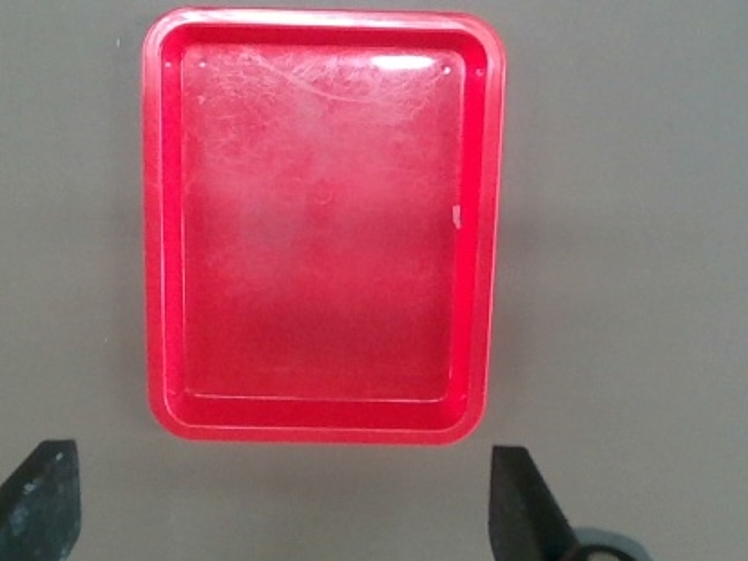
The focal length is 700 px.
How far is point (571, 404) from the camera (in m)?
0.58
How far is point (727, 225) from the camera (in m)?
0.56
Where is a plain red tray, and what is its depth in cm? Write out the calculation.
Position in the image: (323, 143)
Edges: (317, 440), (323, 11)
Size in pixels = √((323 − 317)² + (440 − 11)²) = 429 px
True size ≈ 33.1 cm
Depth = focal length × true size ÷ size in pixels = 700 × 33.1 ÷ 429 = 54.0 cm
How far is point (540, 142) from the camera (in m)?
0.55
